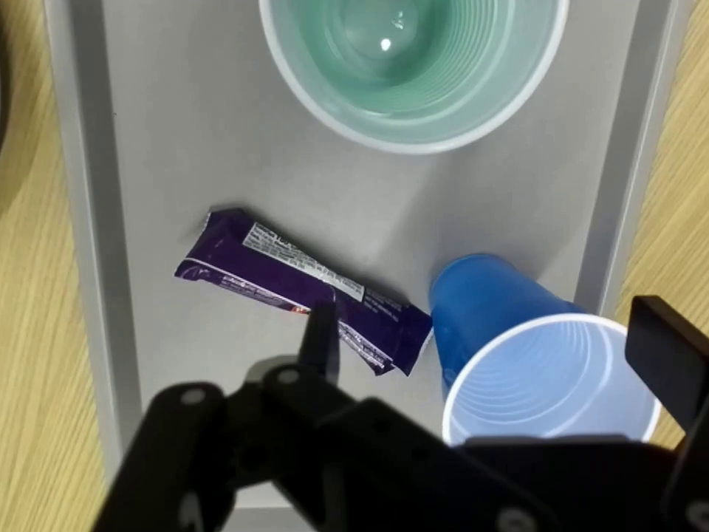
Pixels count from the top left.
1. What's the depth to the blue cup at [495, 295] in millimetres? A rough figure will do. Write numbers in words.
two hundred fifty-one millimetres
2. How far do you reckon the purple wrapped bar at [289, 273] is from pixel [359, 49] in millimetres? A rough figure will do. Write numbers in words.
one hundred nineteen millimetres
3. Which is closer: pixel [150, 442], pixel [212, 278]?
pixel [150, 442]
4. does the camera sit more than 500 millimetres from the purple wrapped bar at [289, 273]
no
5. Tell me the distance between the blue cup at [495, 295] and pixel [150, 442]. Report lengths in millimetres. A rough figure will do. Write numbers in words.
one hundred eighty-eight millimetres
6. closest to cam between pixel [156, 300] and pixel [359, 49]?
pixel [359, 49]
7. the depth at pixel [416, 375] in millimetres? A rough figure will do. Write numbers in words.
three hundred forty-six millimetres
